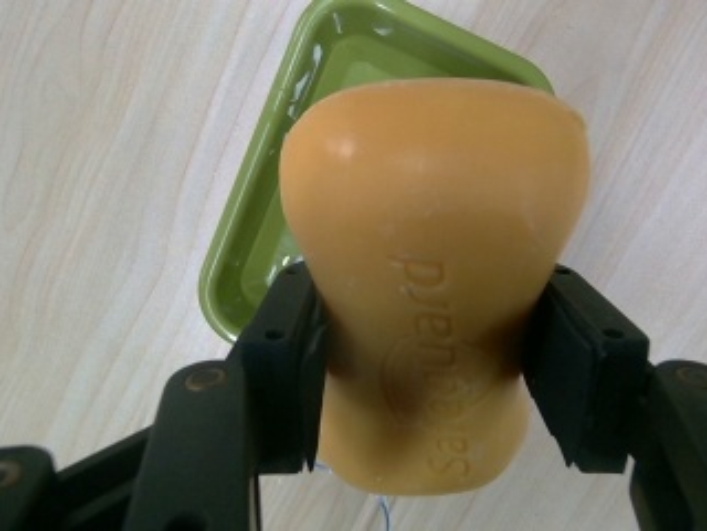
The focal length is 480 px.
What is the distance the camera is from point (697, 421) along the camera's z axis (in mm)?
58

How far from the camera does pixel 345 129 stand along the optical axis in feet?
0.236

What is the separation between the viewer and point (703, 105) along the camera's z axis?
0.184 m

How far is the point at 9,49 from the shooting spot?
0.193m

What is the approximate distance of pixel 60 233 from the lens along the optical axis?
206 millimetres

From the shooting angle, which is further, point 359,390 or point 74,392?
point 74,392

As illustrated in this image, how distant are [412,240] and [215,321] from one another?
0.378ft

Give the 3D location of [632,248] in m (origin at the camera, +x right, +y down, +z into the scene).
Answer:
(0.118, -0.007, 0.195)

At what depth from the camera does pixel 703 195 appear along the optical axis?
19.0 centimetres

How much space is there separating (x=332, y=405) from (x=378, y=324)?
0.97 inches

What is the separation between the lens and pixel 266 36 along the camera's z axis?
7.39 inches

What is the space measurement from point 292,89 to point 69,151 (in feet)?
0.340

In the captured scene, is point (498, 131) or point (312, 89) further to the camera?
point (312, 89)

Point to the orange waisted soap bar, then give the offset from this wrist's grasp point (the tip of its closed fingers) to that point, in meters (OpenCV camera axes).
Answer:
(436, 275), offset (-0.003, -0.005, -0.036)

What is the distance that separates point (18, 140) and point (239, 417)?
196 millimetres

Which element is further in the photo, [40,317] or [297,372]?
[40,317]

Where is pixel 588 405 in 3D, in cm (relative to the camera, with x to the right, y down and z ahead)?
(3.6, 2.2, 7.1)

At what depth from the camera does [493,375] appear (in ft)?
0.286
